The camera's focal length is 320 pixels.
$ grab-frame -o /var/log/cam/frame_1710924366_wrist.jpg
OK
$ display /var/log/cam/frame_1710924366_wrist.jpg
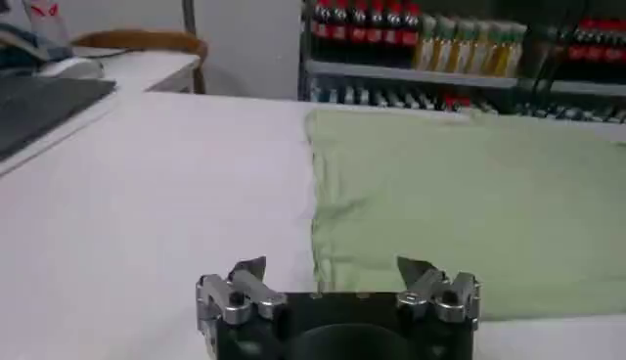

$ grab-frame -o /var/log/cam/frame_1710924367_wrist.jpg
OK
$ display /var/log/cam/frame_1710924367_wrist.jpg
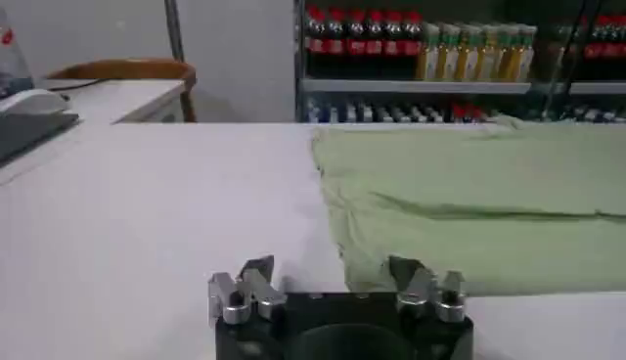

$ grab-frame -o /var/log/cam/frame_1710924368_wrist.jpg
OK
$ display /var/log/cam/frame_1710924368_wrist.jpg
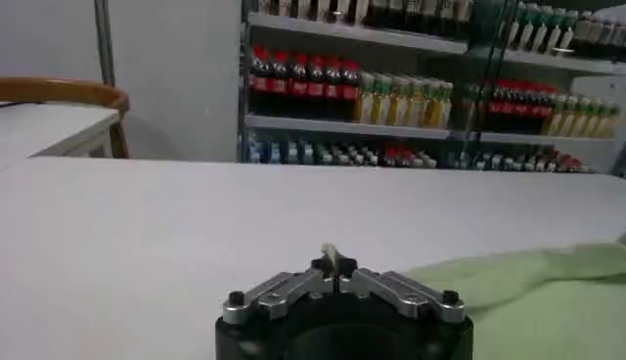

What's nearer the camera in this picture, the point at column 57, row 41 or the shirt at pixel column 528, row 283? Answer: The shirt at pixel column 528, row 283.
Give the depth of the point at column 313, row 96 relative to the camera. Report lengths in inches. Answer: ~50.1 inches.
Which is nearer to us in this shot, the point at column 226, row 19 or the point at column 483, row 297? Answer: The point at column 483, row 297.
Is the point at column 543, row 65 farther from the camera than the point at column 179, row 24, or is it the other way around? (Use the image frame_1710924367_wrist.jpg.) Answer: The point at column 179, row 24.
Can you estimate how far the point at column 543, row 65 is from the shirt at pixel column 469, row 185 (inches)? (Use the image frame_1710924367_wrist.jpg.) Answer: ~46.1 inches.
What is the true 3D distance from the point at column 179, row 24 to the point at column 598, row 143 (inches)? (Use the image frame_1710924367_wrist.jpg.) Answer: ~69.9 inches.
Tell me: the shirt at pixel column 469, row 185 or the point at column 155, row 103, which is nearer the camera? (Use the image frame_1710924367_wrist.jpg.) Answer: The shirt at pixel column 469, row 185.
